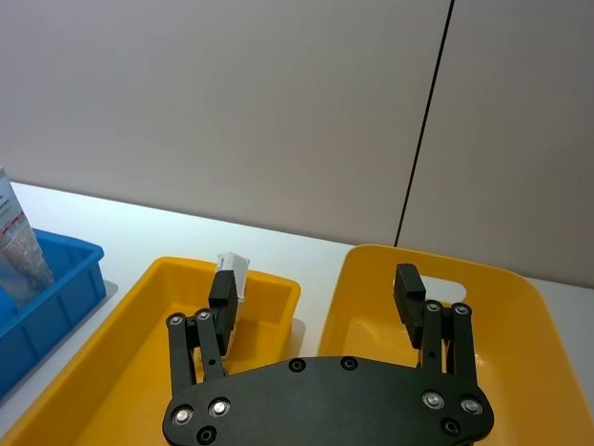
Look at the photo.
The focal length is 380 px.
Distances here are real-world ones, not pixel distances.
The distance from pixel <400, 229> to pixel <108, 18> is 0.496 m.
The real-world distance between pixel <433, 204> and pixel <31, 219> is approximately 0.631 m.
Seen from the camera, pixel <245, 379> lies at a depth of 0.117 m.
